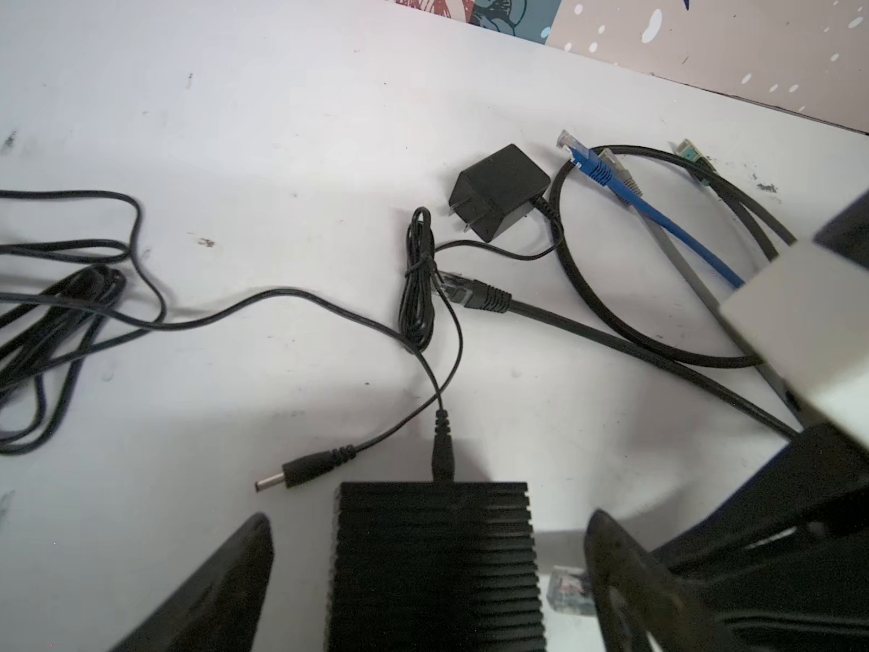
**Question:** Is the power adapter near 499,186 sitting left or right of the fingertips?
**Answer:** right

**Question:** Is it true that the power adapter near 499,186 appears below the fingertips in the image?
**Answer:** no

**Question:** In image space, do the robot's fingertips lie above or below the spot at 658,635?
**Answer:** above

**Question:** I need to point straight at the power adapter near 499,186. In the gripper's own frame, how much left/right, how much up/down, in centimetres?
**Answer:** 4.3 right / 5.8 up

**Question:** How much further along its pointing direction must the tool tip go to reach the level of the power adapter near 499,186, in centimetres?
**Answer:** 15.0

